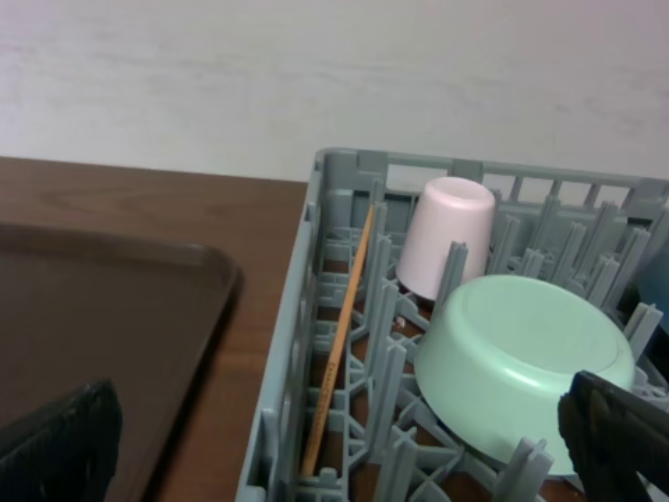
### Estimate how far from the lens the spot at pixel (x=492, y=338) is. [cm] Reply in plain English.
The spot at pixel (x=492, y=338) lies at roughly 22.9 cm from the camera.

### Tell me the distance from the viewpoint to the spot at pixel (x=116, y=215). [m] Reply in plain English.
From where the picture was taken, the spot at pixel (x=116, y=215) is about 0.497 m away.

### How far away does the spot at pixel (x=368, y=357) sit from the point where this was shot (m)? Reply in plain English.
The range from the camera to the spot at pixel (x=368, y=357) is 0.300 m.

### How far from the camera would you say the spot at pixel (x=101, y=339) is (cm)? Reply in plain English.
In this image, the depth of the spot at pixel (x=101, y=339) is roughly 33.3 cm.

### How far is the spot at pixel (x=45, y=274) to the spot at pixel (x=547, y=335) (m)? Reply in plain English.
A string stretched from the spot at pixel (x=45, y=274) to the spot at pixel (x=547, y=335) would measure 0.399 m.

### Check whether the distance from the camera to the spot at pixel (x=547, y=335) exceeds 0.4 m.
no

